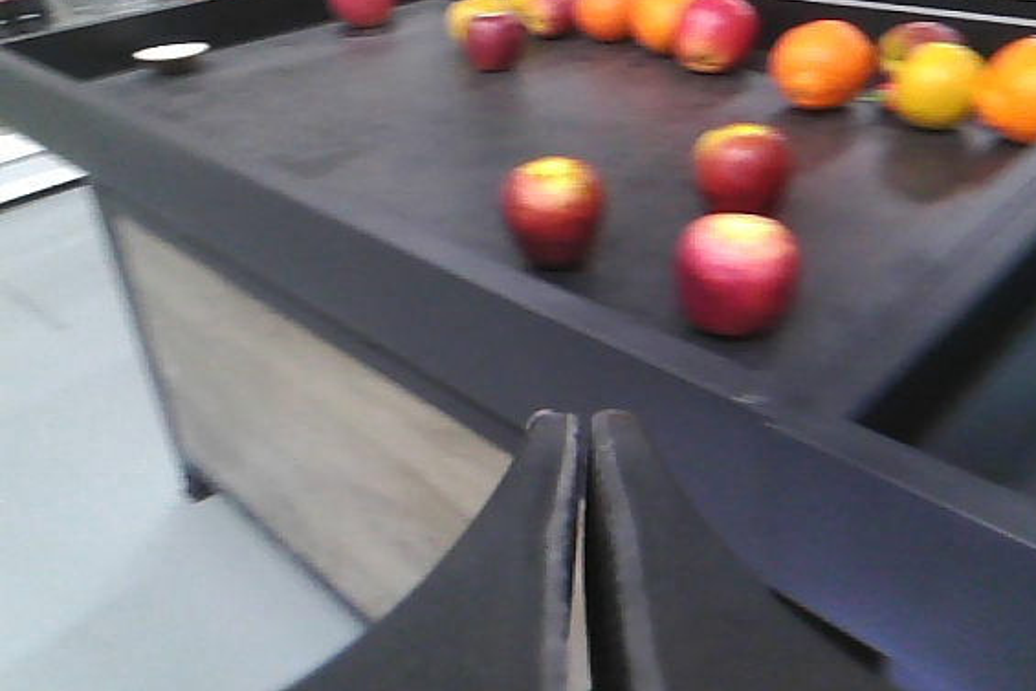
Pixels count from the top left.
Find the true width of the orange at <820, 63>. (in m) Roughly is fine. 0.10 m
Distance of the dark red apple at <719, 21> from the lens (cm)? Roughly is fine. 107 cm
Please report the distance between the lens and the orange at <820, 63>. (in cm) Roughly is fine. 93 cm
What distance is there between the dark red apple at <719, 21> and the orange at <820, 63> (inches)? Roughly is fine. 7 in
